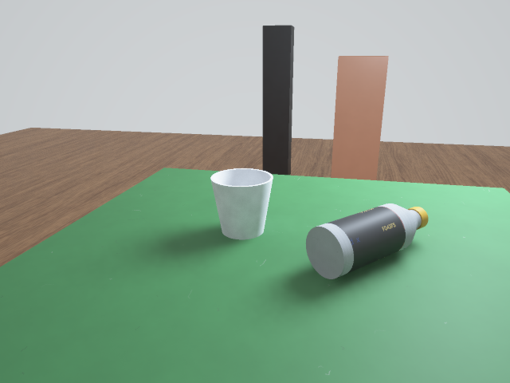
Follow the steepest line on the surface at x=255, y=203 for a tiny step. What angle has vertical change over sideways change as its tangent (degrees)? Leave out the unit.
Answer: 81
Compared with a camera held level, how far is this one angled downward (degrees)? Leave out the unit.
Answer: 19
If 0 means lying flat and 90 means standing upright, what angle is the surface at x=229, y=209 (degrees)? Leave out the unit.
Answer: 81
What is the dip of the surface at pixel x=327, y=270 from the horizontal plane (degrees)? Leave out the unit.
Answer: 90
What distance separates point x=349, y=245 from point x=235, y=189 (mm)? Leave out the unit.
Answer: 165
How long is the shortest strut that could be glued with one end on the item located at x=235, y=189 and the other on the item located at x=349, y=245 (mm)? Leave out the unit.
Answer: 92
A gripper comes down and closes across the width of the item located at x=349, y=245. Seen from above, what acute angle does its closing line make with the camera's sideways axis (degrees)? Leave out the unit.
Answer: 55
